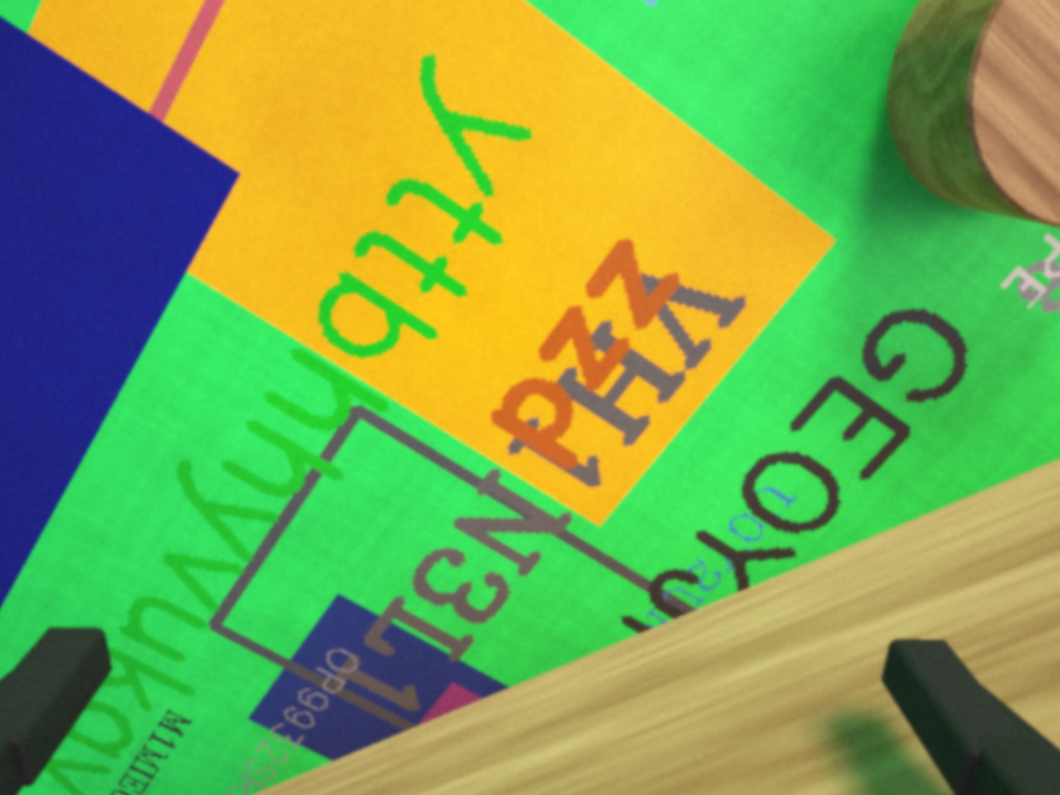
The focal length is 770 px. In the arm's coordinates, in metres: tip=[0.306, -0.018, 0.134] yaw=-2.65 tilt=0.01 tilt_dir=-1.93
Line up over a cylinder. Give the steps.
Cylinder: at (1007, 83)
Spot straight below the gripper: (497, 493)
Gap right in the image ≈ 0.061 m
Gap up in the image ≈ 0.068 m
Image right, in the arm's axes = (cos(yaw), sin(yaw)) = (cos(-2.65), sin(-2.65)) = (-0.882, -0.472)
Image up, in the arm's axes = (-sin(yaw), cos(yaw)) = (0.472, -0.882)
Move = gap right × image right + gap up × image up = 0.061 × (-0.882, -0.472) + 0.068 × (0.472, -0.882) = (-0.022, -0.089) m
Target = tip + move = (0.306, -0.018) + (-0.022, -0.089) = (0.284, -0.107) m
Length of the move = √((-0.022)² + (-0.089)²) = 0.092 m
Lined up before moving (within 0.02 m)? 0.092 ≥ 0.02, so no
